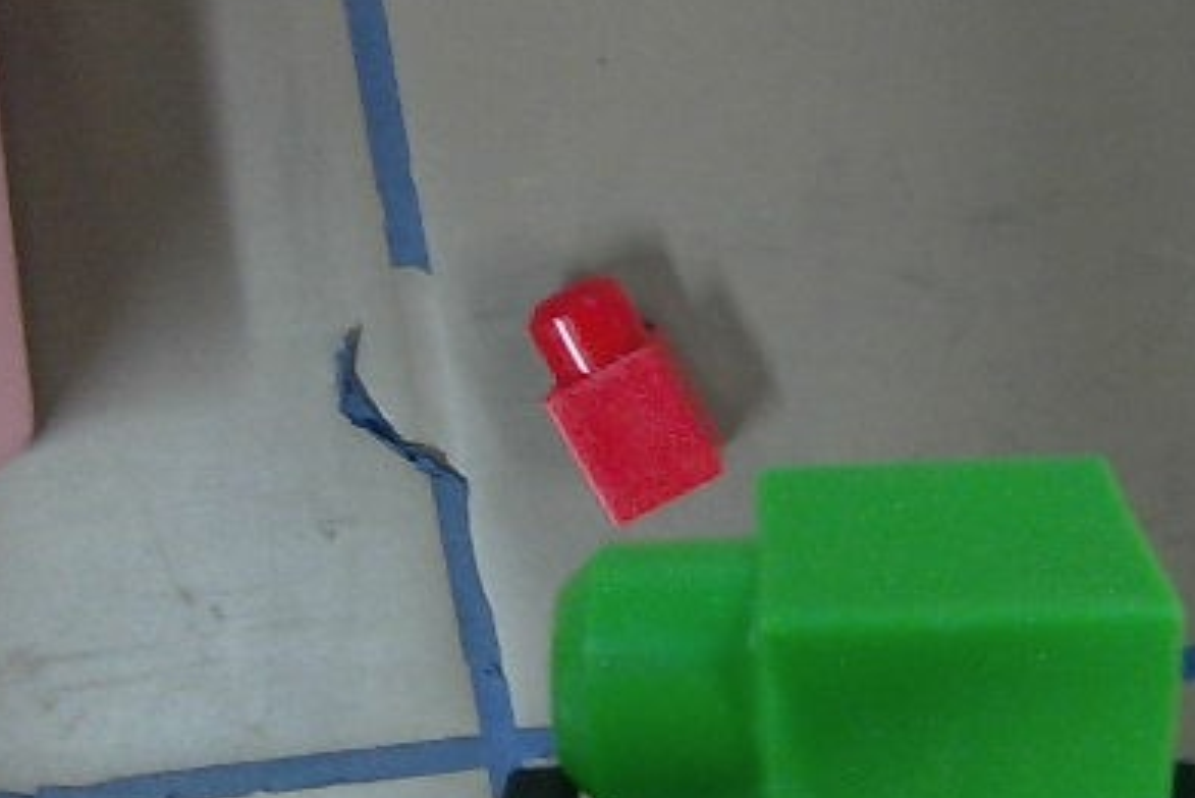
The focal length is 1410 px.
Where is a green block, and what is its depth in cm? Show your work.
Location: (875, 735)
Edges: (563, 758), (1172, 758)
Size in pixels = 1172 - 563 = 609 px
Real size ≈ 5.8 cm
Distance = focal length × real size / size in pixels = 1410 × 5.8 / 609 = 13.4 cm
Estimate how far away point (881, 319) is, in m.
0.37
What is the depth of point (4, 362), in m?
0.36
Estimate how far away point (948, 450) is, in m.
0.38
